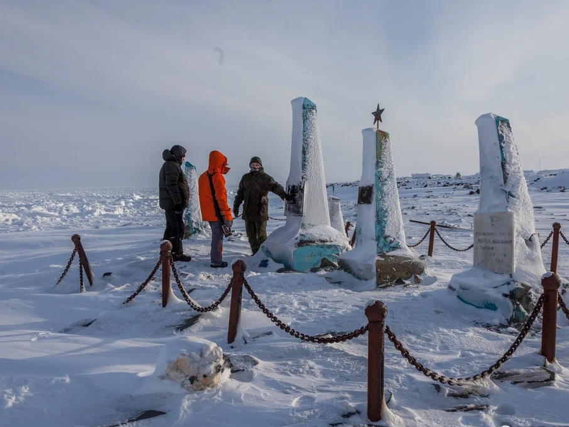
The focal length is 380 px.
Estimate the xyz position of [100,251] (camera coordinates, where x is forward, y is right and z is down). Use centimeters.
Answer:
(1039, -474, 98)

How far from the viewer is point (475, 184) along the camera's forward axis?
30077 mm

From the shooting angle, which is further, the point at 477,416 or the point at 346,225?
the point at 346,225

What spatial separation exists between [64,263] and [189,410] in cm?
767

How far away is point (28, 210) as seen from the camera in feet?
81.4

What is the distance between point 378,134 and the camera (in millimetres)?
6438

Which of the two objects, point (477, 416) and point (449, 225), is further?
point (449, 225)

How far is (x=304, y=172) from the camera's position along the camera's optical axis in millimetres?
7639

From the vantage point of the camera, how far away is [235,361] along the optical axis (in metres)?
3.50

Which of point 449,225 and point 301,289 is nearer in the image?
point 301,289

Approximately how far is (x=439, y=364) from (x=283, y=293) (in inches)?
109

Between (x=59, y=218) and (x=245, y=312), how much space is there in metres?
19.6

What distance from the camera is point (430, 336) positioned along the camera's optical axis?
13.4 feet

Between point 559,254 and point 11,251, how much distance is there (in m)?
14.4

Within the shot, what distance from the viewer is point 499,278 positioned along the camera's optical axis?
468 cm

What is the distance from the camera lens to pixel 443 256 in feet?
29.6

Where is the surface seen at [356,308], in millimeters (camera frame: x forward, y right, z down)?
(5086, 979, 1275)

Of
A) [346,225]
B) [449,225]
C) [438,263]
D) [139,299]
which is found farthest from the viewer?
[449,225]

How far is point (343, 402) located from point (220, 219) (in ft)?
16.0

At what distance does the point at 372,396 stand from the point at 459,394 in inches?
33.7

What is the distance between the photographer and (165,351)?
302cm

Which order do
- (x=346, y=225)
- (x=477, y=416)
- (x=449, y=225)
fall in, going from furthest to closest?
(x=449, y=225)
(x=346, y=225)
(x=477, y=416)

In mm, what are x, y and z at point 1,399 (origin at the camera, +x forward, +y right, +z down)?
(2831, -1926, 1272)
